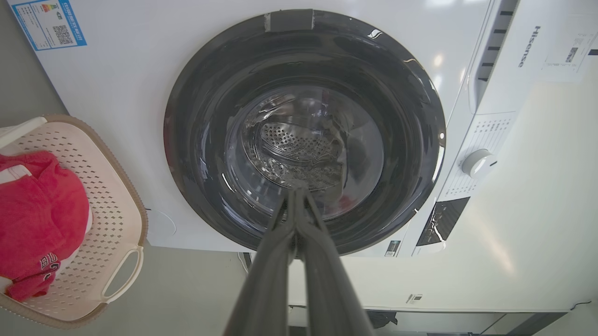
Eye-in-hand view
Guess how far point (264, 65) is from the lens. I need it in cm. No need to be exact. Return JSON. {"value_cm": 34}
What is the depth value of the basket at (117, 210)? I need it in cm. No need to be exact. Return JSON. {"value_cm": 46}
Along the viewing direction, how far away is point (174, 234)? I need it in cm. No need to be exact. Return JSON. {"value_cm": 62}
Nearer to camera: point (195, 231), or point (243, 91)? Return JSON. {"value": "point (243, 91)"}
